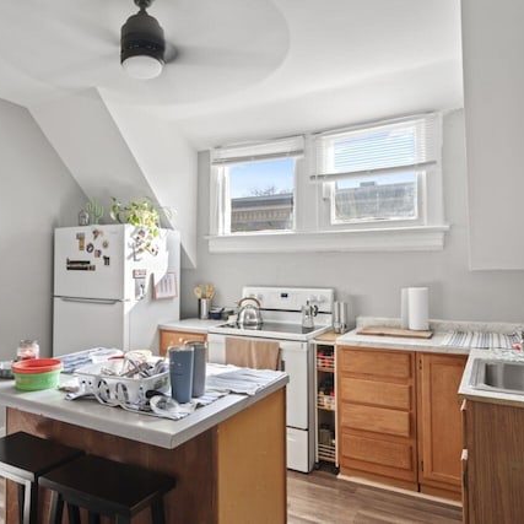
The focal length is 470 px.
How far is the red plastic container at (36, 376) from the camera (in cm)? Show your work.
Opposite edges: (12, 372), (61, 369)
Real size ≈ 17.3 cm
Apparent size = √((61 - 12)² + (372 - 369)²) = 49 px
Distance = focal length × real size / apparent size = 470 × 17.3 / 49 = 165.9 cm
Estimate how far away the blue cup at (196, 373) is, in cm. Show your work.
Opposite edges: (195, 341), (202, 396)
Real size ≈ 18.0 cm
Apparent size = √((202 - 195)² + (396 - 341)²) = 55 px
Distance = focal length × real size / apparent size = 470 × 18.0 / 55 = 153.8 cm
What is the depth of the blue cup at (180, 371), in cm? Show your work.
Opposite edges: (180, 345), (180, 404)
Real size ≈ 18.2 cm
Apparent size = 404 - 345 = 59 px
Distance = focal length × real size / apparent size = 470 × 18.2 / 59 = 145.0 cm
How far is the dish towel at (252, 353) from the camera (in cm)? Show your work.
Opposite edges: (224, 350), (280, 356)
Real size ≈ 36.9 cm
Apparent size = √((280 - 224)² + (356 - 350)²) = 56 px
Distance = focal length × real size / apparent size = 470 × 36.9 / 56 = 309.7 cm
